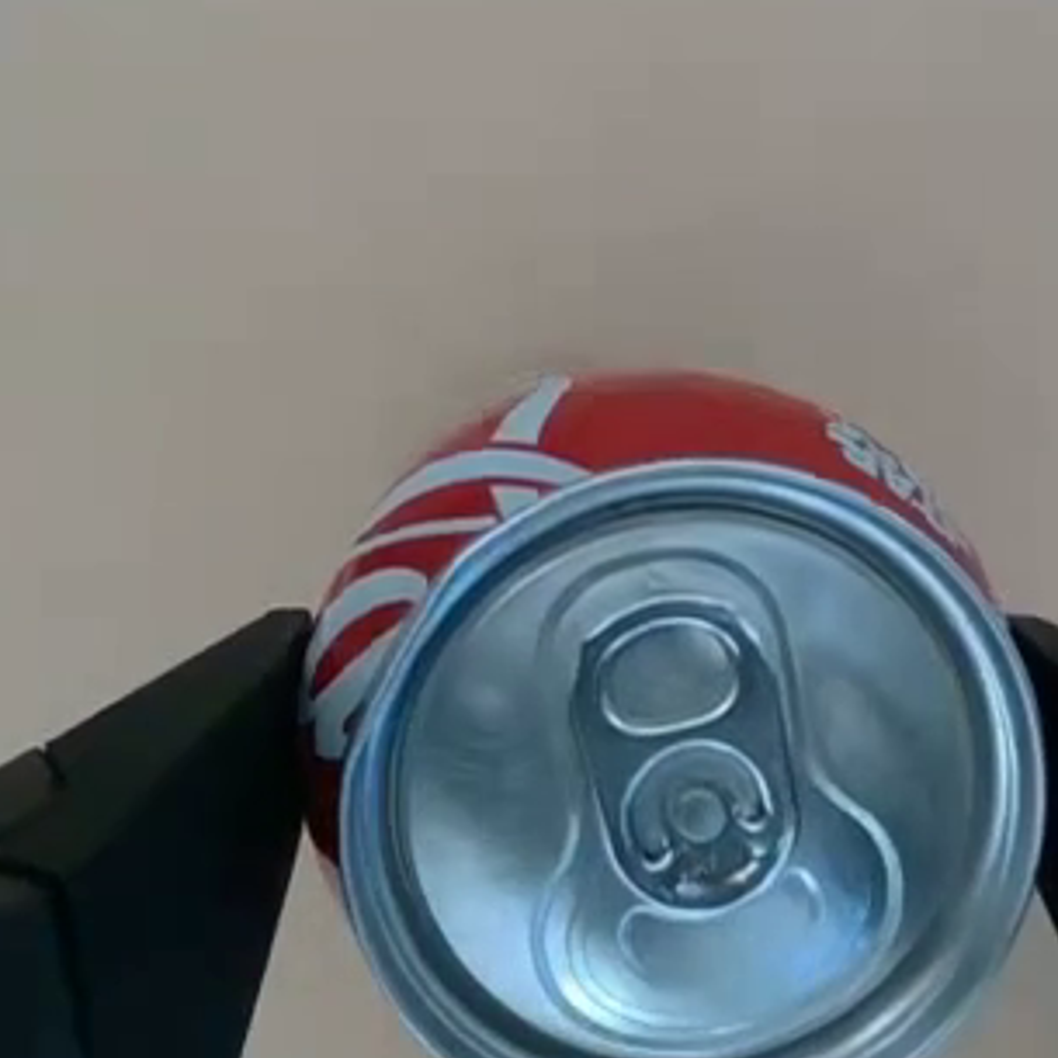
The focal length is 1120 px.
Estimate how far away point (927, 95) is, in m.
0.153
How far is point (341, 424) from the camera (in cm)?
17.3
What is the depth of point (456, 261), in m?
0.169
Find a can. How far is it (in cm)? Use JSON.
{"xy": [671, 726], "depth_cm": 8.5}
